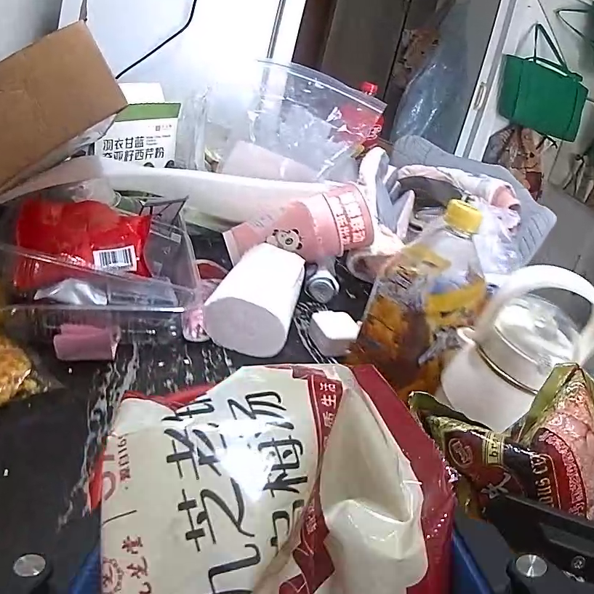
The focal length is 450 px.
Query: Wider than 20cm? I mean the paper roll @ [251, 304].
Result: No.
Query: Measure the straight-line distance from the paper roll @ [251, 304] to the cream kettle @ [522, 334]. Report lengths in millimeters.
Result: 232mm
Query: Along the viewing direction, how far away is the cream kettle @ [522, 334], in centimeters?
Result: Somewhere near 26.7cm.
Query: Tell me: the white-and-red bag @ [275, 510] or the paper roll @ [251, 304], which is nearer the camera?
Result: That's the white-and-red bag.
